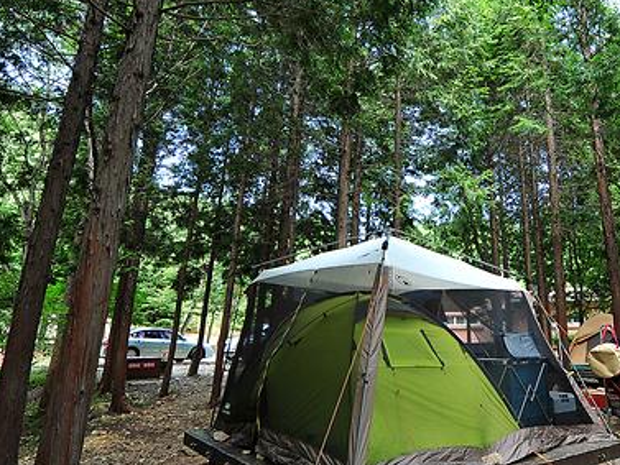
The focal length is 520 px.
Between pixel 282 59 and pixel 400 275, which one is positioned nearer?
pixel 400 275

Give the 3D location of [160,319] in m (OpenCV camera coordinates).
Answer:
(-6.62, 3.94, 26.19)

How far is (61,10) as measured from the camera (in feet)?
22.3

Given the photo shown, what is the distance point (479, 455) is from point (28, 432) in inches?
292

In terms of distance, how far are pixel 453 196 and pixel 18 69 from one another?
414 inches

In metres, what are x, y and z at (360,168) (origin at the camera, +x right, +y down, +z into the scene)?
(1.29, -1.54, 12.18)

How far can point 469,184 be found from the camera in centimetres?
1273

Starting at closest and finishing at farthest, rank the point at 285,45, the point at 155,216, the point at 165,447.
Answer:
the point at 285,45 < the point at 165,447 < the point at 155,216

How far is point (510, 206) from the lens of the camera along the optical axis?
17357mm

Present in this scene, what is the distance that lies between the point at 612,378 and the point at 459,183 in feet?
20.2

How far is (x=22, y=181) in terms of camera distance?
962 cm

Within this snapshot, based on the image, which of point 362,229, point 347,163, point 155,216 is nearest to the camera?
point 347,163

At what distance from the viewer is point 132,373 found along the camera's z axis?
16037 millimetres

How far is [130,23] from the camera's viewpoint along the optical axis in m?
4.68

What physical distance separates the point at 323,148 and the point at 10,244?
6.63m

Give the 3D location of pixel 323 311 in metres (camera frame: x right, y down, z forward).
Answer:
(0.20, 0.84, 5.79)

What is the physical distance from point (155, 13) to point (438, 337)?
3.96 metres

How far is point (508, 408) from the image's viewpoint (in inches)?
200

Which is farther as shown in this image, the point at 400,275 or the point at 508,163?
the point at 508,163

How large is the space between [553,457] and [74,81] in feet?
19.6

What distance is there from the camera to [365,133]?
40.9ft

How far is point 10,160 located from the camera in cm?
1007

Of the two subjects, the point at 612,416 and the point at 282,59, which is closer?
the point at 612,416
